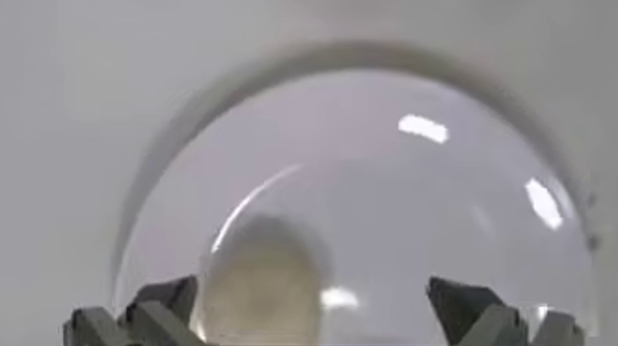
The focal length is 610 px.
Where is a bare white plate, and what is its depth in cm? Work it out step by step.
Location: (367, 160)
Edge pixels: (142, 207), (572, 207)
Size in the image = 572 − 142 = 430 px
True size ≈ 26.3 cm
Depth = focal length × true size / size in the image = 610 × 26.3 / 430 = 37.3 cm
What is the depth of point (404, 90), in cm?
36.7
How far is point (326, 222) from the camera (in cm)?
37.6
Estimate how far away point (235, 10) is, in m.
0.378
